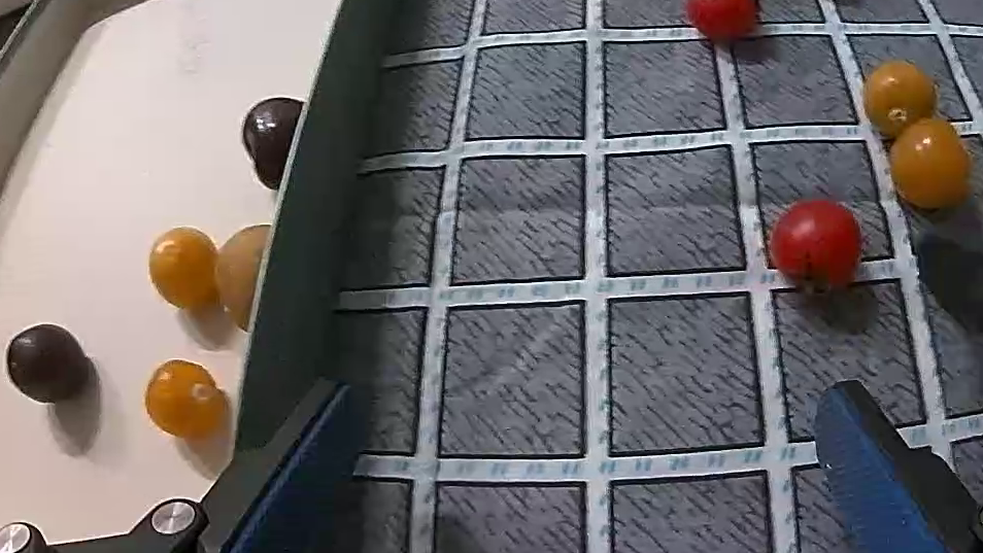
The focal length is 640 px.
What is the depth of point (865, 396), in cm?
10.5
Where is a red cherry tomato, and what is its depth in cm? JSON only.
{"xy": [818, 236], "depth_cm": 13.4}
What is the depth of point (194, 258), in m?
0.146
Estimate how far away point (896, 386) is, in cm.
13.2
